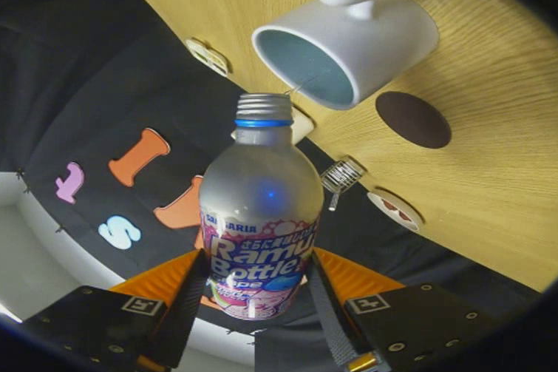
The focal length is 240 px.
the silver bottle at (261,203) real width: 5.9 centimetres.
viewer distance to the white cup at (355,40): 8.5 centimetres.
the dark round coaster at (412,119) distance from viewpoint: 22.5 centimetres.
